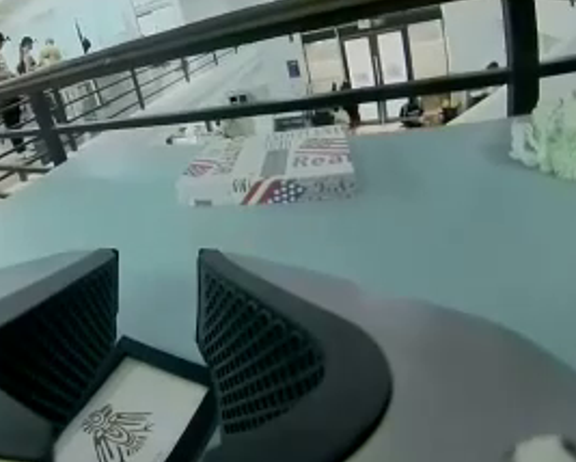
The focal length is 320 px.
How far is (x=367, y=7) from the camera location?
55.4 centimetres

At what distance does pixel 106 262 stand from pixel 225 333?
1.69 inches

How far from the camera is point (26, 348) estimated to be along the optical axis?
0.067 metres

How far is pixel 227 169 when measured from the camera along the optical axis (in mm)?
491

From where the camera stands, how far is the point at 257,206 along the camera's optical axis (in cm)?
46.7

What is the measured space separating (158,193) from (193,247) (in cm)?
17.3

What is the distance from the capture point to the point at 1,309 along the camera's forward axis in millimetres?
60

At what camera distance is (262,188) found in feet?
1.502

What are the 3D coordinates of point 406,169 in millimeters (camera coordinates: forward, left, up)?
(489, -170, 78)

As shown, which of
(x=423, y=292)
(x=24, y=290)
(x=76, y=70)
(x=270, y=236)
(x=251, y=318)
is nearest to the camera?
(x=24, y=290)

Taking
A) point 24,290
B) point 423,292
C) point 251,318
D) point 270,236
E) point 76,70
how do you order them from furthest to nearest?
point 76,70, point 270,236, point 423,292, point 251,318, point 24,290

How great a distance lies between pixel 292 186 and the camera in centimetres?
45.2

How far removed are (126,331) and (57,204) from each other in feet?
1.227

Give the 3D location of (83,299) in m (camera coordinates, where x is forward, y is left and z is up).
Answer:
(0.087, 0.056, -0.024)

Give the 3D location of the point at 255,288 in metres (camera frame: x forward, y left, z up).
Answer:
(0.096, 0.008, -0.016)

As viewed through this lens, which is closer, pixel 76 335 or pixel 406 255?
pixel 76 335

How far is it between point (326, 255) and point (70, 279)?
0.315 m

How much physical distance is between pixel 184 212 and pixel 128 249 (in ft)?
0.329

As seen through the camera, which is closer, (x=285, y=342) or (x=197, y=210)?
(x=285, y=342)

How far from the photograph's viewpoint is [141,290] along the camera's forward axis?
0.356 meters

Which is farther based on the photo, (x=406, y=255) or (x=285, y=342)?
(x=406, y=255)

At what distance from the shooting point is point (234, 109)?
75.1 centimetres
